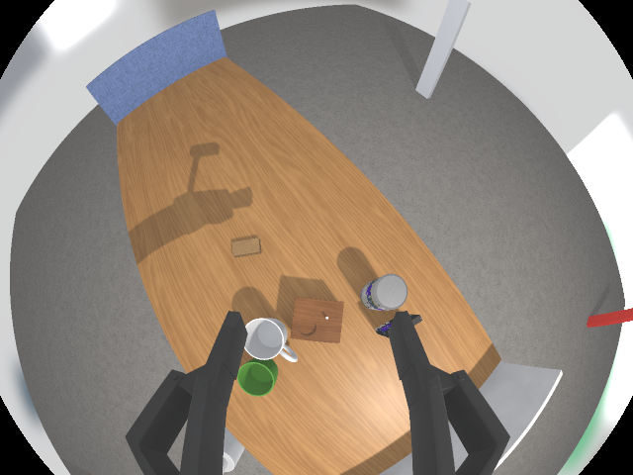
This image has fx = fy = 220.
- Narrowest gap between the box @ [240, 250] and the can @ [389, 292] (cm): 24.7
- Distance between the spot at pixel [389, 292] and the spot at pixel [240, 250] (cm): 33.5
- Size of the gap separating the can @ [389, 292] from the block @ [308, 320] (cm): 4.9
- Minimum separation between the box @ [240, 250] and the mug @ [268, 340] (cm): 15.1
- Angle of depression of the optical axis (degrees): 72
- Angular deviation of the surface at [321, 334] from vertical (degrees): 89
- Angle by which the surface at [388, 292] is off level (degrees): 0
